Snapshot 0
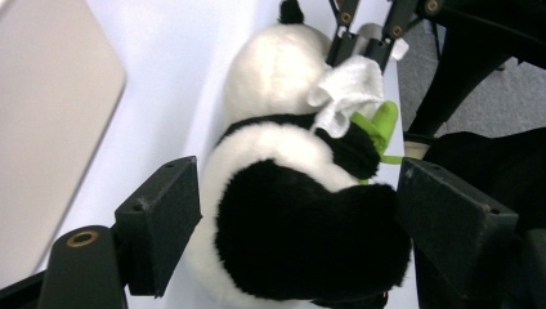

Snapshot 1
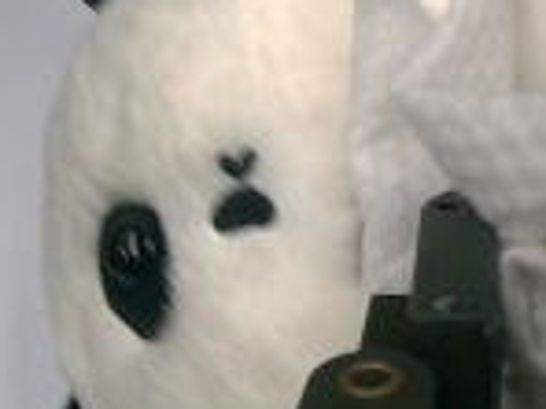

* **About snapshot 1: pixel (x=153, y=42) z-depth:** 12.2 cm
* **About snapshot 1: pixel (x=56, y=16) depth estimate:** 25.9 cm
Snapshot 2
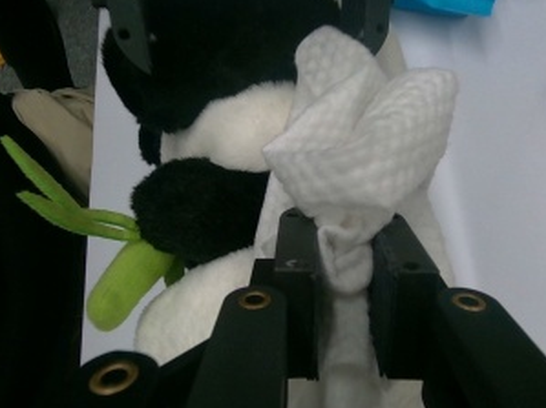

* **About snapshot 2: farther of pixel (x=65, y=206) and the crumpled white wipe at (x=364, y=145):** pixel (x=65, y=206)
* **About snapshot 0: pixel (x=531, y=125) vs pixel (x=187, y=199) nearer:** pixel (x=187, y=199)
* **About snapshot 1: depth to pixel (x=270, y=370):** 10.1 cm
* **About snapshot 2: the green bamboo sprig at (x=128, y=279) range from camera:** 12.5 cm
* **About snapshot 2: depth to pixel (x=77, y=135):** 36.2 cm
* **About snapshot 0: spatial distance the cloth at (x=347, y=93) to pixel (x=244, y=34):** 23.5 cm
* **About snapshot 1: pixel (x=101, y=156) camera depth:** 13.4 cm
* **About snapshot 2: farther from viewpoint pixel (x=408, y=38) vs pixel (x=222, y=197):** pixel (x=408, y=38)
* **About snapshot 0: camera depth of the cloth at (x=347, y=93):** 15.9 cm
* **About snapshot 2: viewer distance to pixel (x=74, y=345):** 32.0 cm
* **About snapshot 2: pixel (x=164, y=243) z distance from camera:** 13.0 cm
